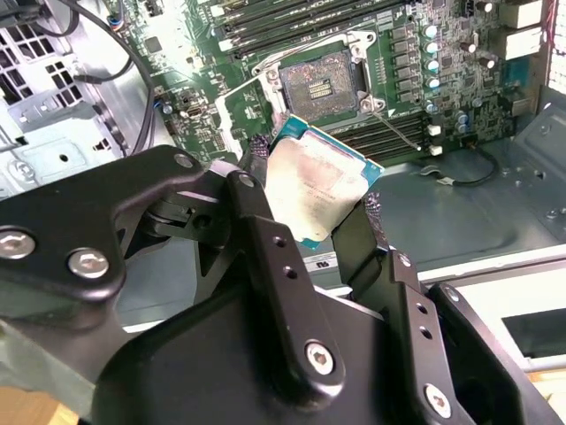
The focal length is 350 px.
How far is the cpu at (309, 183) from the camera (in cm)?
15.0
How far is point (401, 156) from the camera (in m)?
0.331
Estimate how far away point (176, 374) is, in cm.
5.5
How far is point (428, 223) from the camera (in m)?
0.267
